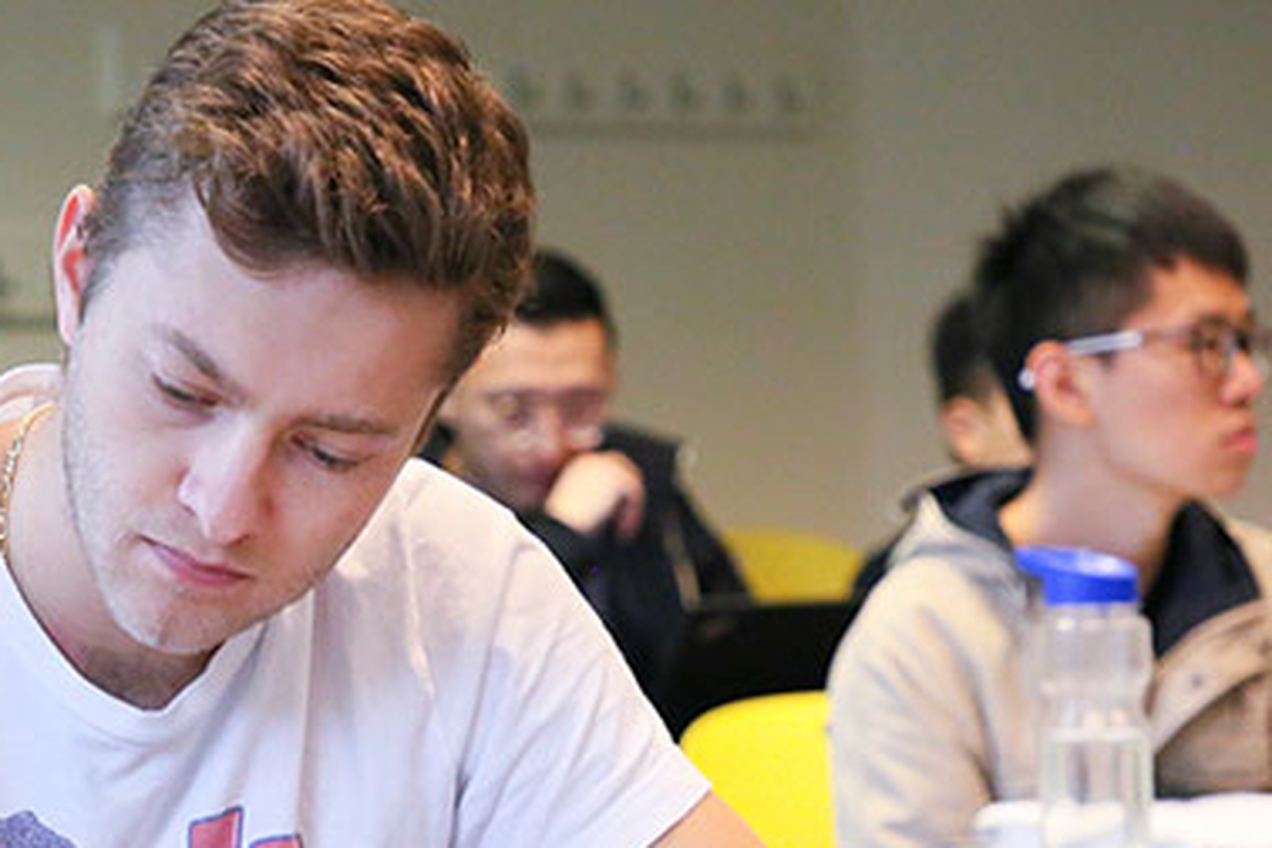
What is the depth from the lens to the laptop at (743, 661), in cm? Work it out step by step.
Edges: (658, 686), (854, 617)
True size across the line of sight: about 27.6 cm
Apparent size = sqrt((854 - 658)^2 + (686 - 617)^2) = 208 px
Focal length: about 3050 px
Distance from the camera = focal length * true size / apparent size = 3050 * 27.6 / 208 = 404.7 cm
